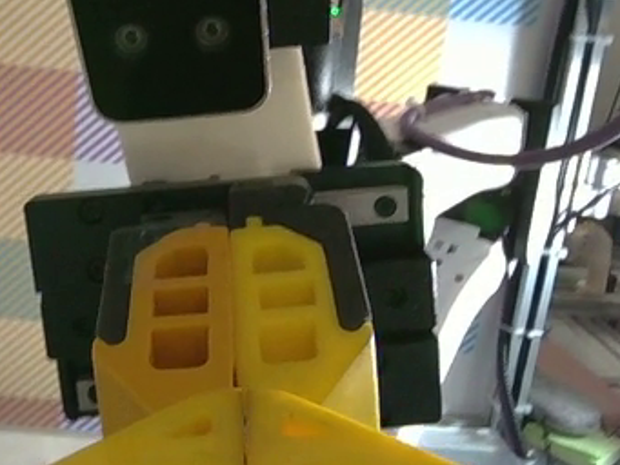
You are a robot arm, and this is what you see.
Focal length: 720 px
Which is closest to the camera between point (115, 387) and point (400, 327)? -> point (115, 387)
How far back from the lens is point (39, 440)? (in centimeters) Leave out the unit. -> 67.1
What is the distance between the camera and point (306, 358)? (in centimeters) Leave out the unit. -> 13.1
